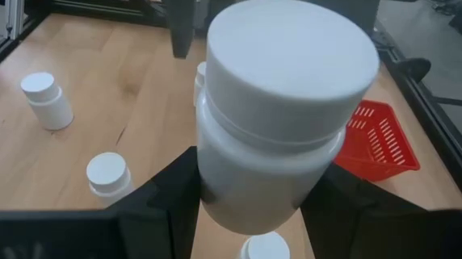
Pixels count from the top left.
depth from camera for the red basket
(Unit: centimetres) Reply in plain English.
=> Maybe 39.1 cm.
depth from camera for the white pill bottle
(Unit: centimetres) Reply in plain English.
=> Maybe 5.8 cm.
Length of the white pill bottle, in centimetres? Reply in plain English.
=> 7.9 cm.
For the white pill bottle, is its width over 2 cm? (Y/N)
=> Y
